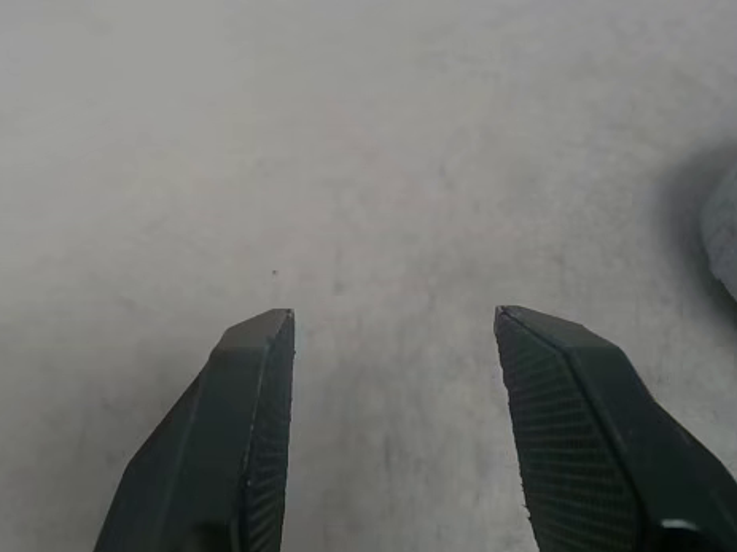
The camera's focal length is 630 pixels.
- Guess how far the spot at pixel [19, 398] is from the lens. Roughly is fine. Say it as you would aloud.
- Fourteen centimetres.
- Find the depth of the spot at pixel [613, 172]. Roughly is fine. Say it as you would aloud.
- Twenty-one centimetres.
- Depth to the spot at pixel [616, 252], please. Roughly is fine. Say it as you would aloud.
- Nineteen centimetres.
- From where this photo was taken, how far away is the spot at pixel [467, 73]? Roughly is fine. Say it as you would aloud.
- Twenty-three centimetres.
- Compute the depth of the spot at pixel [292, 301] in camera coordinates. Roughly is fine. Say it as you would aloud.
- Seventeen centimetres.
